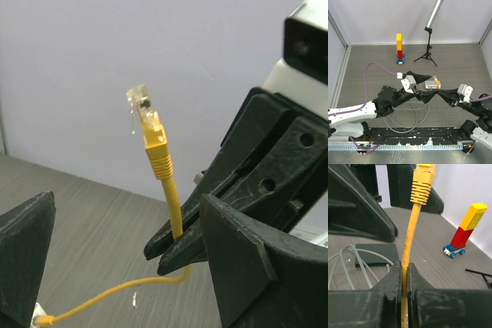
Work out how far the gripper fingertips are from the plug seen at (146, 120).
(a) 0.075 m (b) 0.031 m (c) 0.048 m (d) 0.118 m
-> c
